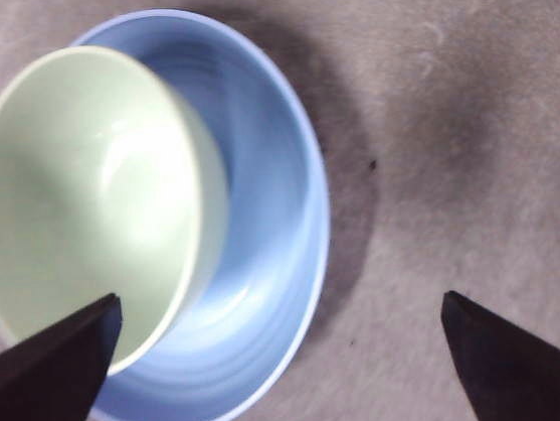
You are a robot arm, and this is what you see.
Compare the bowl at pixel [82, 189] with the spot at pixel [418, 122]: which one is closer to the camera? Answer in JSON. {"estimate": "spot at pixel [418, 122]"}
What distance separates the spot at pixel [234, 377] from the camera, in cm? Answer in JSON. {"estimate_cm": 21.4}
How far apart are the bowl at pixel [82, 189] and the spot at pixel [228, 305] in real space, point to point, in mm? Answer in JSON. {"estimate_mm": 107}
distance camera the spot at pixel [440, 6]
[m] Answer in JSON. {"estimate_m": 0.186}
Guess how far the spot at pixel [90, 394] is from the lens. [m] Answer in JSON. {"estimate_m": 0.109}
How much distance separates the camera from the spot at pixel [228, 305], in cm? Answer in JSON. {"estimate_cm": 23.0}
